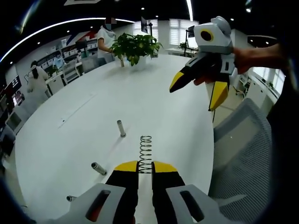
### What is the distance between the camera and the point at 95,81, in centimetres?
The point at 95,81 sits about 64.9 cm away.

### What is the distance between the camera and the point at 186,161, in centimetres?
The point at 186,161 sits about 21.6 cm away.

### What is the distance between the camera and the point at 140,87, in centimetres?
The point at 140,87 sits about 50.0 cm away.

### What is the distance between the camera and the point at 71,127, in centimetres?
The point at 71,127 sits about 31.1 cm away.

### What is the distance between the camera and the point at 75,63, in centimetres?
The point at 75,63 sits about 196.2 cm away.

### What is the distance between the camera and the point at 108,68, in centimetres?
The point at 108,68 sits about 91.0 cm away.

